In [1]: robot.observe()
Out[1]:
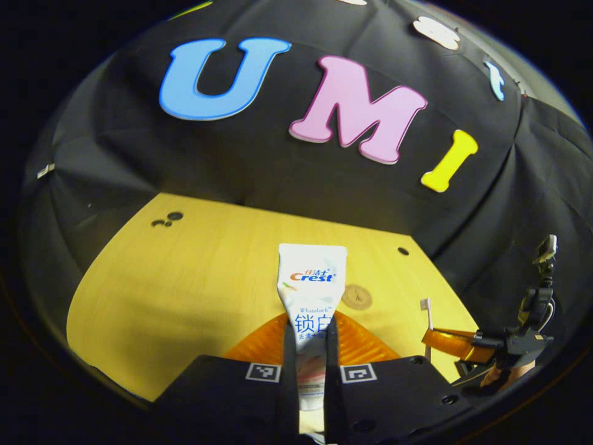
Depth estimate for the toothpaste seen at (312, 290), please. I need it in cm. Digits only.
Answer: 12.3
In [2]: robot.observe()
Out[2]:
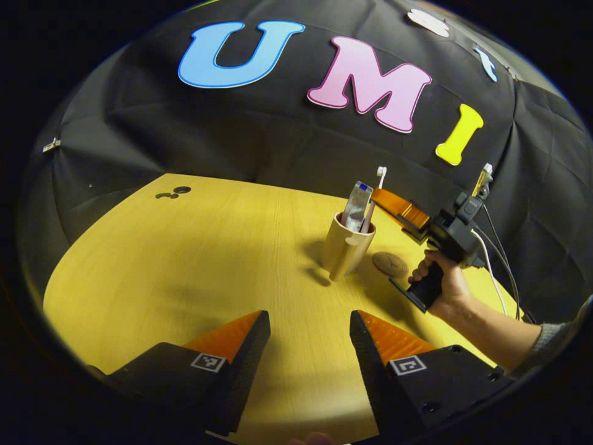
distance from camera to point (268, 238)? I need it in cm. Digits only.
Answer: 40.4
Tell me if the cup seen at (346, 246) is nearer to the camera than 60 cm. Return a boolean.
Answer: True
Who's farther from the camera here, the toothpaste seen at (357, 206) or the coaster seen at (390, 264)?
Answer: coaster
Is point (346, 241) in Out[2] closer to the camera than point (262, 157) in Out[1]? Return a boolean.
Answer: True
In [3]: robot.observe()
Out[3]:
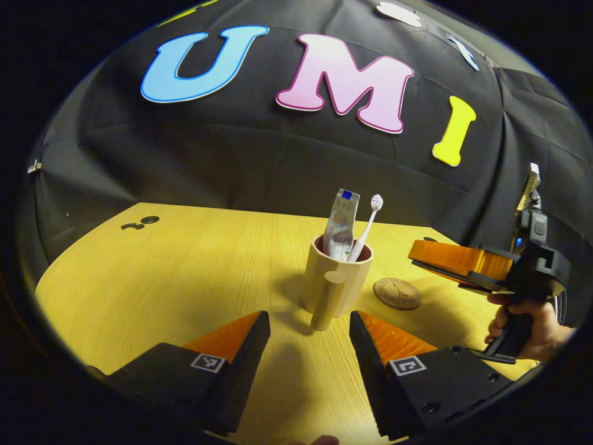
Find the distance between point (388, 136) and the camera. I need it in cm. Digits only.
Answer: 44.4
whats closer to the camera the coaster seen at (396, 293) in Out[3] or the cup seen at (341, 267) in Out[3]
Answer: cup
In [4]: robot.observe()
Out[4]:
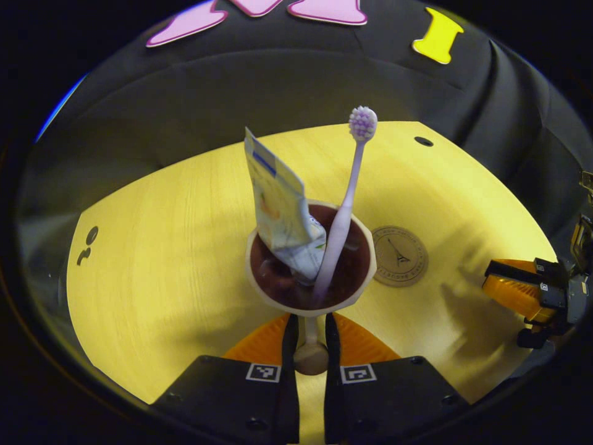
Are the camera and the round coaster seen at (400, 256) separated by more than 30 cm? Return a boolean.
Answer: False
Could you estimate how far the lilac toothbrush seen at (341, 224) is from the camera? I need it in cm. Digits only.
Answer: 11.7
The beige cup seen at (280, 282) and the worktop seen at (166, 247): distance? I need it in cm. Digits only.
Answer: 20.7
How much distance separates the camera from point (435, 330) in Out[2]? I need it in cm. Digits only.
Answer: 23.7
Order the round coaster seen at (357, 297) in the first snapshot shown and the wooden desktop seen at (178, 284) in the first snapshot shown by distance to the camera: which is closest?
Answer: wooden desktop
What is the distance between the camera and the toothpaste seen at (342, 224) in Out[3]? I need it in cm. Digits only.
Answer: 22.0
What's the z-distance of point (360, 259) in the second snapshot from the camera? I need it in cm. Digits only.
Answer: 34.2
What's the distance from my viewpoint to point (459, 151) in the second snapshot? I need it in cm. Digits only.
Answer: 52.2
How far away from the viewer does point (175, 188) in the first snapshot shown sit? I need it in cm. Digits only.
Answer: 60.5
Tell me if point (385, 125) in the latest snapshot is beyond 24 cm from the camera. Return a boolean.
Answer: True
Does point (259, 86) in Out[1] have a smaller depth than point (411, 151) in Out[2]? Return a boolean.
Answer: True
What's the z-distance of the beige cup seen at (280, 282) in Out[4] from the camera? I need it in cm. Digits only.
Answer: 12.0
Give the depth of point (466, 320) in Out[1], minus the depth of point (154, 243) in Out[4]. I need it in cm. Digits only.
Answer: 16.2
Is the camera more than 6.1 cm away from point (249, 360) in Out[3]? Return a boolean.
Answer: True
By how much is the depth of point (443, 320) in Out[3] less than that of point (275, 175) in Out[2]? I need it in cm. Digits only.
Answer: 40.7
